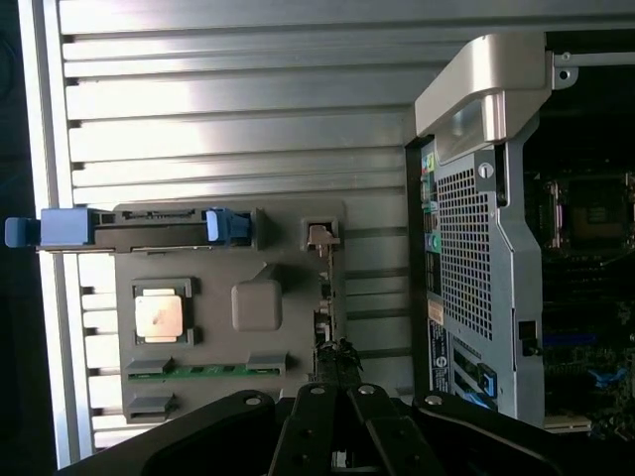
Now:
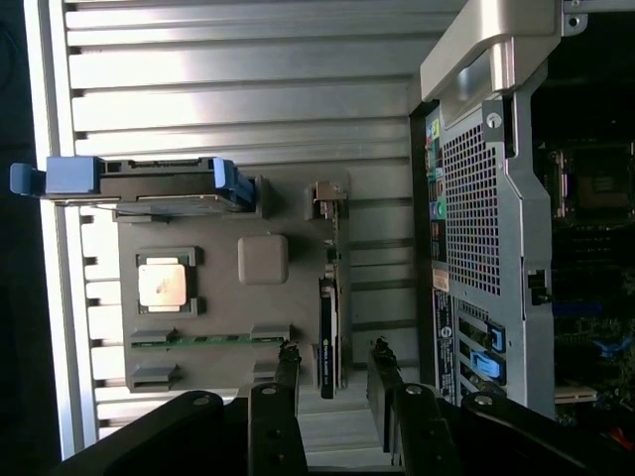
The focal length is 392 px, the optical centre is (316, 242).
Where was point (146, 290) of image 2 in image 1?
[142, 321]
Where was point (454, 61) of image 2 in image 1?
[448, 107]
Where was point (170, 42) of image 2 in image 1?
[167, 72]
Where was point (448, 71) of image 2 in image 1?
[442, 114]
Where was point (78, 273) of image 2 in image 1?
[76, 303]
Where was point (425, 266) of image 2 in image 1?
[420, 296]
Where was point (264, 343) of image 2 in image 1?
[260, 375]
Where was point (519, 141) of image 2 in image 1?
[511, 190]
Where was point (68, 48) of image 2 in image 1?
[65, 79]
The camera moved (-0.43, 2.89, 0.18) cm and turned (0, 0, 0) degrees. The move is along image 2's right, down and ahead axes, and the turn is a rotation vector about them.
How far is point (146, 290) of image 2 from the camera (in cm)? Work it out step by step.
Match in image 1: (142, 321)
Lens distortion: small
Corrected for the turn = (142, 321) rotated by (0, 0, 0) degrees = (142, 321)
Parallax in y = 321 - 290 = 31 px
Pixels from centre = 321 - 242 = 79 px
Depth = (focal length * move down - pixels from centre * move ahead) / parallax = (392 * 2.89 - 79 * 0.18) / 31 = (1132.88 - 14.22) / 31 = 1118.66 / 31 = 36.1 cm
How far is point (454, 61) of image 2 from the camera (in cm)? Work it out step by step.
Match in image 1: (448, 107)
Lens distortion: small
Corrected for the turn = (448, 107) rotated by (0, 0, 0) degrees = (448, 107)
Parallax in y = 107 - 61 = 46 px
Pixels from centre = 107 - 242 = -135 px
Depth = (focal length * move down - pixels from centre * move ahead) / parallax = (392 * 2.89 - (-135) * 0.18) / 46 = (1132.88 - (-24.3)) / 46 = 1157.18 / 46 = 25.2 cm
